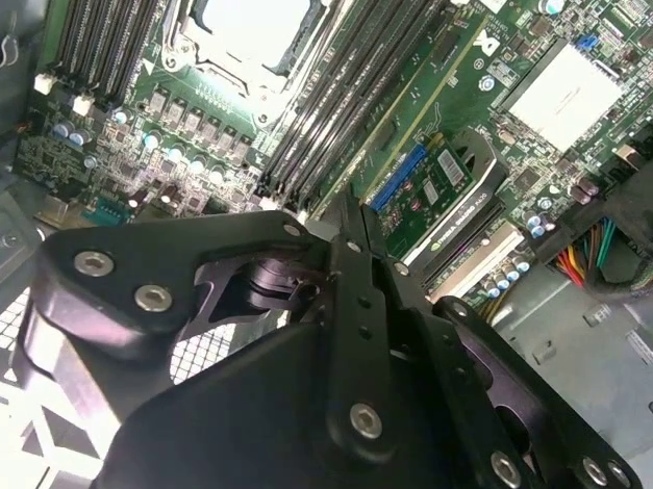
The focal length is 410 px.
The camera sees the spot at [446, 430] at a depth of 7.5 cm.
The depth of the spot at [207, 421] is 6.1 cm.
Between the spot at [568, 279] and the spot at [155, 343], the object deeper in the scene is the spot at [568, 279].
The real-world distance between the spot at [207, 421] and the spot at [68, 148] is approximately 24.8 cm.
